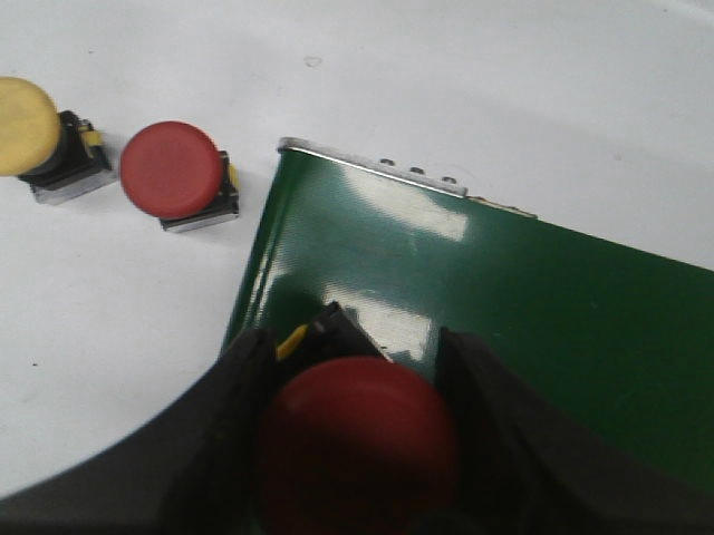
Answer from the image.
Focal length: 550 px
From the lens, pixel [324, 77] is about 30 cm away.
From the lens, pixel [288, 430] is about 10 cm away.
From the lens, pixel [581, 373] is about 23 cm away.
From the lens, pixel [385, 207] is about 23 cm away.
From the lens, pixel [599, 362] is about 23 cm away.
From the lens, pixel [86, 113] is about 29 cm away.
